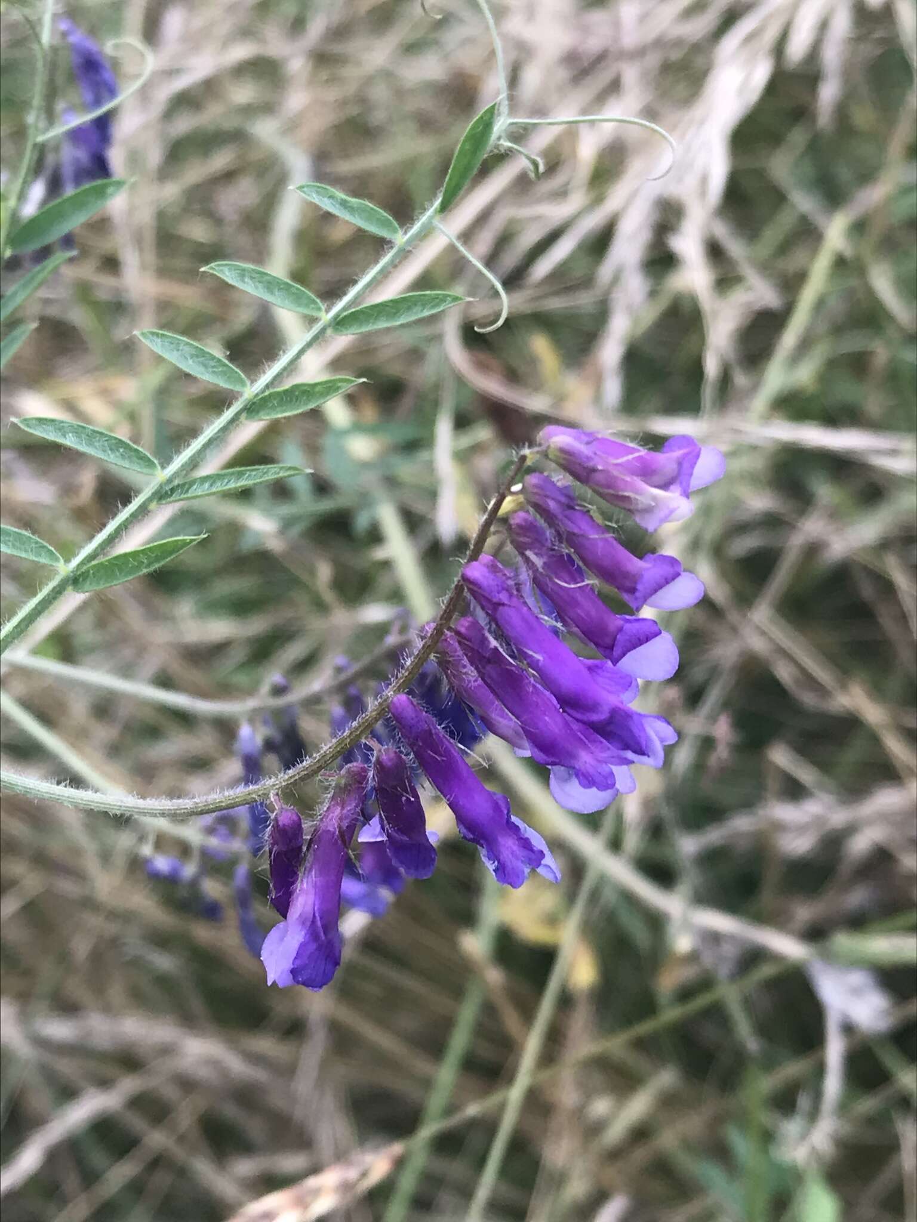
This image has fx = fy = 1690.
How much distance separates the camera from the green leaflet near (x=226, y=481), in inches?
I'd say 5 inches.
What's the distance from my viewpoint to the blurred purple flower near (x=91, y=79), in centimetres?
Its depth is about 16 centimetres.
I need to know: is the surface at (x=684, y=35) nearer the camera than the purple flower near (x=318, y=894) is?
No
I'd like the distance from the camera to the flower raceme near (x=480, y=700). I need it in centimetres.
Its depth is about 12 centimetres.
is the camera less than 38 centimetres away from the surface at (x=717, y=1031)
Yes
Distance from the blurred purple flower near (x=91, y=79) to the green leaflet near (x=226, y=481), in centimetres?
Best guess: 7 centimetres.
